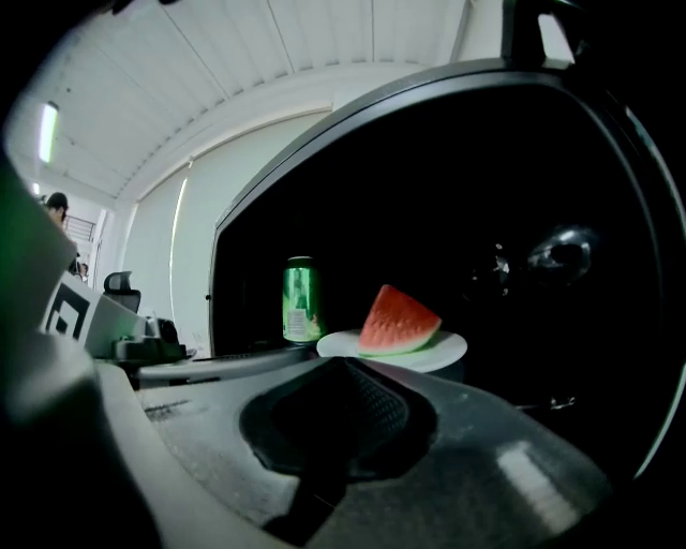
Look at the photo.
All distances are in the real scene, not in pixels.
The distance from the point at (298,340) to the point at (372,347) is 9.1 cm.
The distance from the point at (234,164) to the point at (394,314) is 127.4 cm.
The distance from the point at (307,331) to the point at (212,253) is 16.0 cm.
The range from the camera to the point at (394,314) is 15.1 cm.
